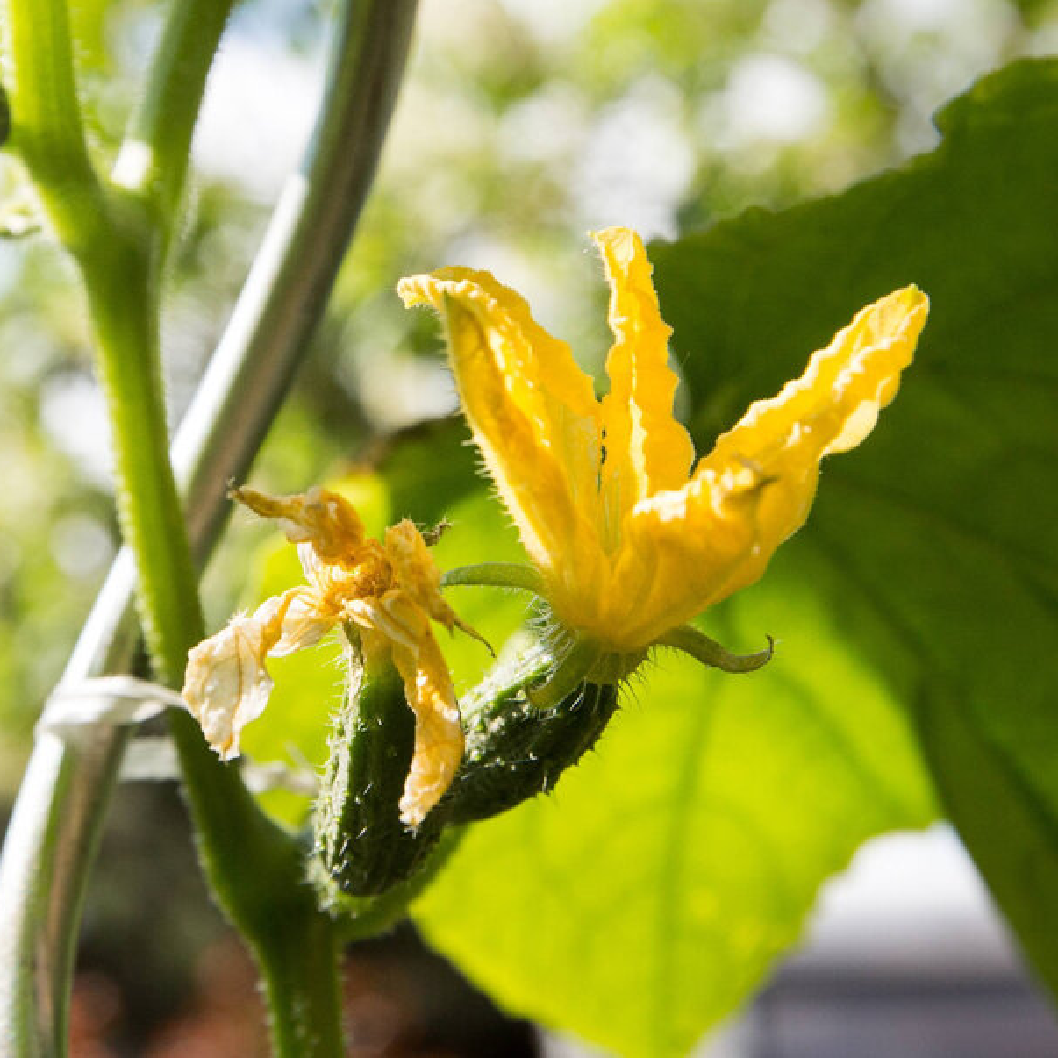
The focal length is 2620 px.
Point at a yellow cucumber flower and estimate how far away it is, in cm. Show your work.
Position in the image: (641, 457)
Opposite edges: (472, 430), (855, 444)
Span in the image = √((855 - 472)² + (444 - 430)²) = 383 px
Actual span ≈ 3.8 cm
Depth = focal length · actual span / span in the image = 2620 · 3.8 / 383 = 26.0 cm
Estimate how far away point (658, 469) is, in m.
0.258
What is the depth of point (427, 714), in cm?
25.3
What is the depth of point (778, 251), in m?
0.364
